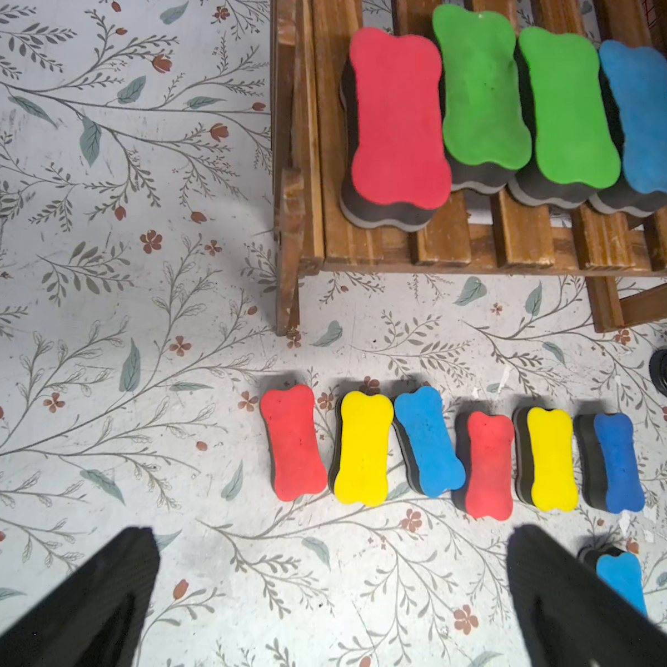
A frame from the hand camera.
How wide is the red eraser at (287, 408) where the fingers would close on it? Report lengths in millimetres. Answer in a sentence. The red eraser at (287, 408) is approximately 31 millimetres in width.
